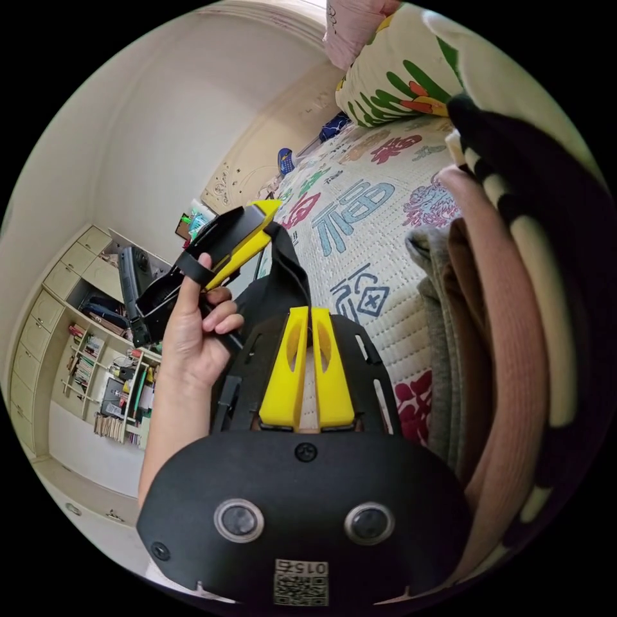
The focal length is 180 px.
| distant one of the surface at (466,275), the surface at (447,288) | the surface at (447,288) |
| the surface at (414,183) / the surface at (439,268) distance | 0.247 meters |
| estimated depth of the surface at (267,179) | 1.865 meters |
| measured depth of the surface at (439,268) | 0.095 meters |
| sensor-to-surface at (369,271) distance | 0.224 meters |
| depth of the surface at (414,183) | 0.224 meters |
